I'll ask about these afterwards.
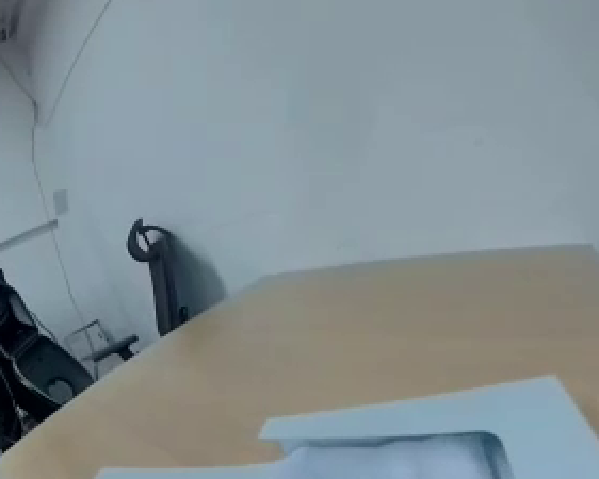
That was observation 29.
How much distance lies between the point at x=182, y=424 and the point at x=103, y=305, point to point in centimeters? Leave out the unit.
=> 233.1
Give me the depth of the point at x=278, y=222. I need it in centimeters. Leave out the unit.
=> 111.3
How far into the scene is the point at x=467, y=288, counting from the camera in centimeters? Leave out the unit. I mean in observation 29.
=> 53.4
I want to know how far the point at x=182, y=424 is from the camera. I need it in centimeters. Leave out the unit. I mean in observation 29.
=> 42.1
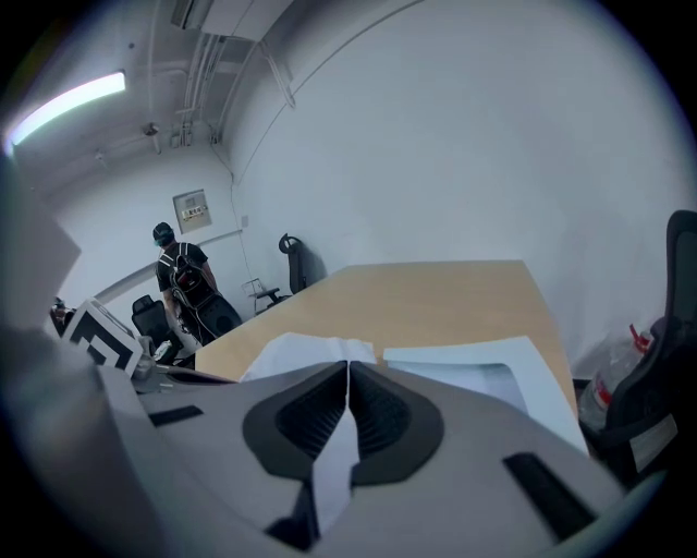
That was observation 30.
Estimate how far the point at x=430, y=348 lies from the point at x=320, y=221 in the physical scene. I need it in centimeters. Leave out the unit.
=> 117.3
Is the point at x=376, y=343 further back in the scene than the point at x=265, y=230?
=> no
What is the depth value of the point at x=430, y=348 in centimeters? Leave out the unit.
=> 25.1
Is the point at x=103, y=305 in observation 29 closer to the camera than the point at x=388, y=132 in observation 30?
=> no
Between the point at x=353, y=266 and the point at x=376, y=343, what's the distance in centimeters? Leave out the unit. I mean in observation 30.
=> 80.6
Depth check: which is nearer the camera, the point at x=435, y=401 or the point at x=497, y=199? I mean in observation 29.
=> point at x=435, y=401
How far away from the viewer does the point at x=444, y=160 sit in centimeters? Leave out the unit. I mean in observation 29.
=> 73.0
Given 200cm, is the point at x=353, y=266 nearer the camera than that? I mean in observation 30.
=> yes
